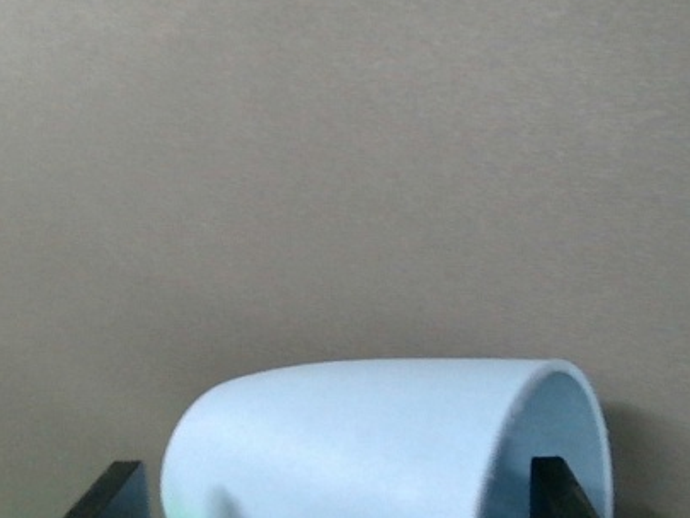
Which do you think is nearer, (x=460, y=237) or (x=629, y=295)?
(x=629, y=295)

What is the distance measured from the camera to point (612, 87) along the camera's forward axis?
0.18m

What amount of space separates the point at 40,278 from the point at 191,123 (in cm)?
11.7

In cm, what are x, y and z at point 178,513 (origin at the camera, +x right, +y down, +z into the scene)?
(-4.2, 6.5, 17.1)

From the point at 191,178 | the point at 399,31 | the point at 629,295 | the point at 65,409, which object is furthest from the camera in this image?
the point at 65,409

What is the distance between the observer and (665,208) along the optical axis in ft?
0.55

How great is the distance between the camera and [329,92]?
233 mm

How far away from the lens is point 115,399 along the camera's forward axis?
285 mm

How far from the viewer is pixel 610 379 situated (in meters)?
0.17

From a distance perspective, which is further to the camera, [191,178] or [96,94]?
[96,94]

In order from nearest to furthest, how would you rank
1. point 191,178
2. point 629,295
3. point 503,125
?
1. point 629,295
2. point 503,125
3. point 191,178

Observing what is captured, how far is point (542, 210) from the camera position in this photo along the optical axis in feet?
0.61

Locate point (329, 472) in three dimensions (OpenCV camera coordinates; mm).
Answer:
(-3, 44, 135)

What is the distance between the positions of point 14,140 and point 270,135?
0.17 m

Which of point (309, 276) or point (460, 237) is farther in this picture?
point (309, 276)

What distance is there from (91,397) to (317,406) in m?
0.18

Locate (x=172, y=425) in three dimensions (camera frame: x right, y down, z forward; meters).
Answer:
(-0.067, 0.065, 0.263)

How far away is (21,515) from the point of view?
0.32 metres

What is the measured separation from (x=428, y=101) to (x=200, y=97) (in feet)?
0.34

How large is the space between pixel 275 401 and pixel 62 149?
0.711ft

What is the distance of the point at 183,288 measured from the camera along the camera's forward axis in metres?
0.27

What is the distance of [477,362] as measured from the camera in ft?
0.49

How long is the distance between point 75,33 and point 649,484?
30.9cm
